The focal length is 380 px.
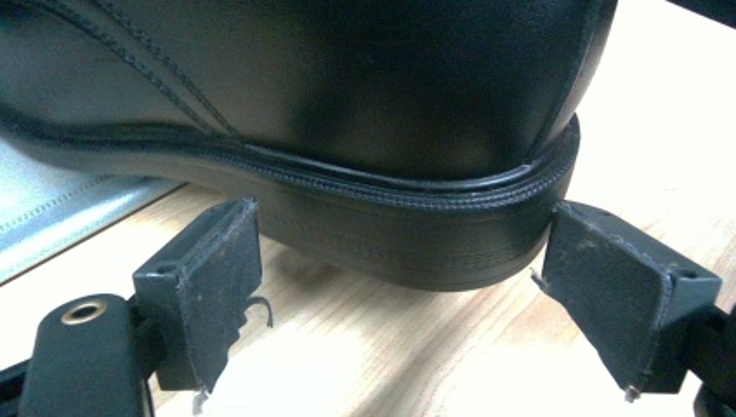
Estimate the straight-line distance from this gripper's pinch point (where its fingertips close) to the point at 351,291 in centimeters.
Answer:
5.1

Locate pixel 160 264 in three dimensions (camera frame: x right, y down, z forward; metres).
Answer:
(-0.036, 0.010, 0.066)

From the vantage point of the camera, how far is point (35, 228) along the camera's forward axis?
6.32 inches

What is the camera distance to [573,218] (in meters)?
0.085

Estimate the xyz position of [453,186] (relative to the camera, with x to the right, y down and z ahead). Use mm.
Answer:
(18, -5, 81)

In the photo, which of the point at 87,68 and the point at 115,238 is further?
the point at 115,238

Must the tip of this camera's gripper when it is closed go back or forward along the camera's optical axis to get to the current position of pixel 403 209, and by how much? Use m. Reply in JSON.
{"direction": "back", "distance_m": 0.032}

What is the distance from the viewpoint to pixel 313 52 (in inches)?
3.24

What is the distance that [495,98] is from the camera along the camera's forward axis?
0.080 m

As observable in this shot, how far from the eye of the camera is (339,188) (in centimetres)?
8.6

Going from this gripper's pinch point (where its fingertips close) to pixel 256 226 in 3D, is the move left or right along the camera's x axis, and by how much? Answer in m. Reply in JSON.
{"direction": "left", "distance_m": 0.037}

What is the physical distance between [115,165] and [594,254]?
0.151m

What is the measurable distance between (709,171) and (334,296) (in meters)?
0.209

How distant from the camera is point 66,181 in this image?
0.578 ft

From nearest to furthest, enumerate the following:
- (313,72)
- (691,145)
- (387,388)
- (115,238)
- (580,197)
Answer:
(313,72) → (387,388) → (115,238) → (580,197) → (691,145)

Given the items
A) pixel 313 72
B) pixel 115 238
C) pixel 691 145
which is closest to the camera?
pixel 313 72

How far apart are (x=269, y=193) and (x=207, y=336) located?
0.126ft

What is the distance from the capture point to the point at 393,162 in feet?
0.266

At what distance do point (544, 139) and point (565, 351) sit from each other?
100mm

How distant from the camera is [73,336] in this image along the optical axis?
0.180 feet

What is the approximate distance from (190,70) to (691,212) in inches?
8.86

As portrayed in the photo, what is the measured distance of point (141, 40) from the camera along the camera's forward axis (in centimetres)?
8.8

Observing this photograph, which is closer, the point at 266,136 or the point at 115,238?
the point at 266,136

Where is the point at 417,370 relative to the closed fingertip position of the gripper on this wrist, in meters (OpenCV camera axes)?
(0.008, 0.052, 0.024)

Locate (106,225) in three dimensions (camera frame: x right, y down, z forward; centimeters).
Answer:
(-11.7, 0.7, 16.7)

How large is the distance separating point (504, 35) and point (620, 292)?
5.4 cm
